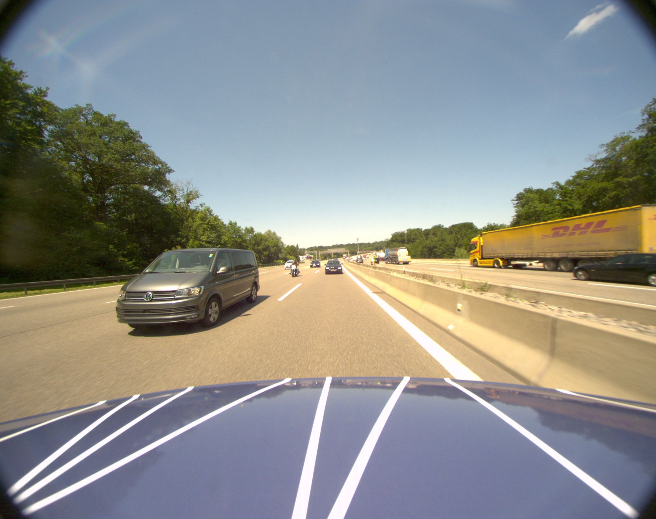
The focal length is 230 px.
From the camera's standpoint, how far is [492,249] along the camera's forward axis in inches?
982

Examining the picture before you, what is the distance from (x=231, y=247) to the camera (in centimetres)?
6050

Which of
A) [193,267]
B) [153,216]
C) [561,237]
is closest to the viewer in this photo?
[193,267]

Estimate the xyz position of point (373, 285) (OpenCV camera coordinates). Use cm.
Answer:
(240, 129, 1256)

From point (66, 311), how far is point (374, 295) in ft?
40.0

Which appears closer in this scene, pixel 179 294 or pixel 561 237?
pixel 179 294

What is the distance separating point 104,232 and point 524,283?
4400 centimetres

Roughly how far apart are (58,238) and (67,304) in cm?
2316

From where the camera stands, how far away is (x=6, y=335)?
581 cm

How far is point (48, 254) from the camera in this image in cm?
2300

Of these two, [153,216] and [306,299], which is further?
[153,216]

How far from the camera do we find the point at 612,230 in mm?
14092

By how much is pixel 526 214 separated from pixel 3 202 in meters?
86.0

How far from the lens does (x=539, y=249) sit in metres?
19.2

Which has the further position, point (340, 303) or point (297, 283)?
point (297, 283)

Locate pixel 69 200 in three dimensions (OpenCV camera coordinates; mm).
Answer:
(-28601, -6767, 25398)

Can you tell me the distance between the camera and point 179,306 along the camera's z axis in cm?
487

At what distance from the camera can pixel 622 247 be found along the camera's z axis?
13615 mm

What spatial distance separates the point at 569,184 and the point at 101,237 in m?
104

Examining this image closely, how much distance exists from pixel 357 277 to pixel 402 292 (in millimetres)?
11848

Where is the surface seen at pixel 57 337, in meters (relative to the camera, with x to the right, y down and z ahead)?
(-6.40, 1.76, 5.44)

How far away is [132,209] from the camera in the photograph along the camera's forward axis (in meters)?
37.5

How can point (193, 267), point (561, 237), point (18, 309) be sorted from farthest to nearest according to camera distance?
point (561, 237), point (18, 309), point (193, 267)
